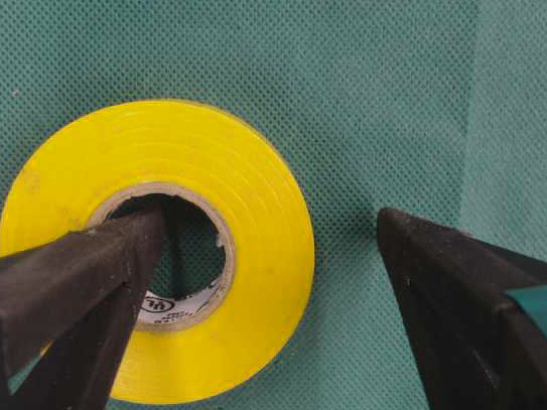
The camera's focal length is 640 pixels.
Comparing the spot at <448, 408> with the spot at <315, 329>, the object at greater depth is the spot at <315, 329>.
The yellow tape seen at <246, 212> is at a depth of 13.9cm.
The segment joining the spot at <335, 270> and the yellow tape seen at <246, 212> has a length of 4.2cm.
